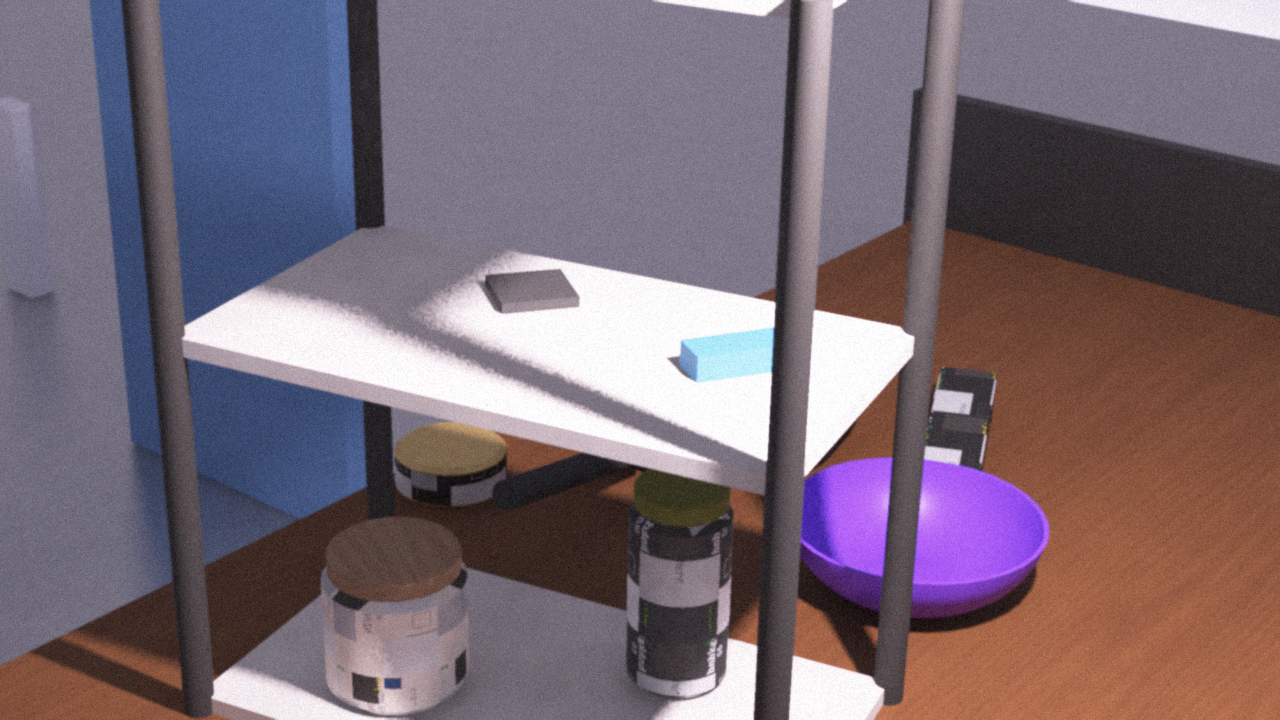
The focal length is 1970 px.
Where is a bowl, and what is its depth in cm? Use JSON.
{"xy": [950, 537], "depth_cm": 142.1}
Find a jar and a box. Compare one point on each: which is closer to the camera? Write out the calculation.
Jar: at (395, 615), depth ~ 116.9 cm
Box: at (961, 417), depth ~ 154.9 cm
Depths: 116.9 < 154.9
Closer to the camera: jar
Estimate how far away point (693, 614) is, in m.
1.197
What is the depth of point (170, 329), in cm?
111.1
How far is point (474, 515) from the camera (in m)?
1.462
